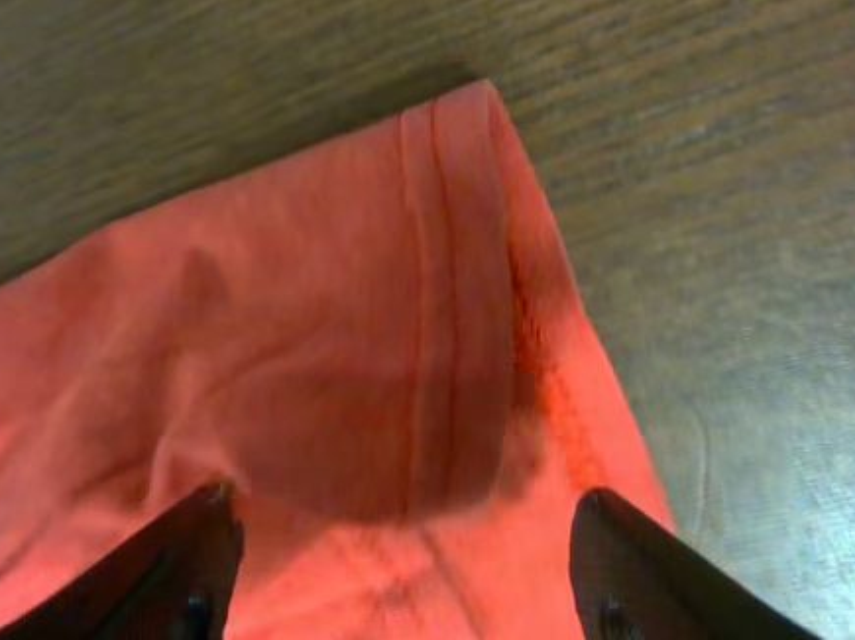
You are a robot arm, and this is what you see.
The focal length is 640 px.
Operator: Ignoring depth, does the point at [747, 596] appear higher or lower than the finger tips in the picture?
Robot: lower
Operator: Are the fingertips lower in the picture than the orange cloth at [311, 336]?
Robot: yes
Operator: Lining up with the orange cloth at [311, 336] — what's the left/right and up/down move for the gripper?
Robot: 16 mm to the left, 16 mm up
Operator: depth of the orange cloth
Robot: about 112 mm
